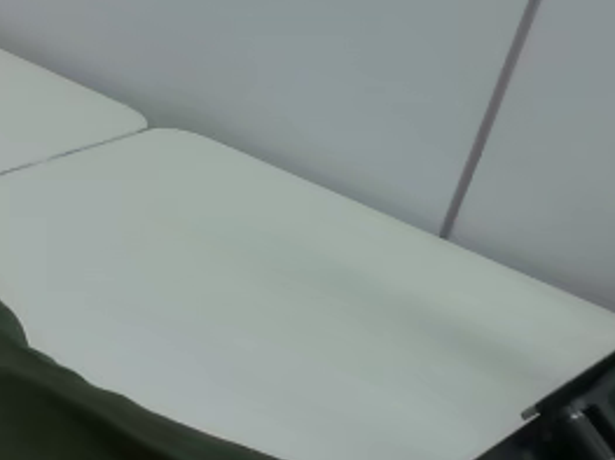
(1) Check whether the spot at (300, 113) lies at a greater depth than the spot at (192, 379).
Solution: Yes.
(2) How far away from the viewer does the spot at (602, 423) sit? Measure in inches.
Solution: 16.4
(3) Depth of the spot at (90, 24) from the viewer? Measure in inches.
Solution: 34.7
(4) From the camera's point of view, is the spot at (433, 85) more than 70 inches away?
Solution: No.
(5) Find the depth of the spot at (534, 253). Measure in inches.
Solution: 31.9
(6) More than 20 inches between the camera and the spot at (38, 52)?
Solution: Yes.
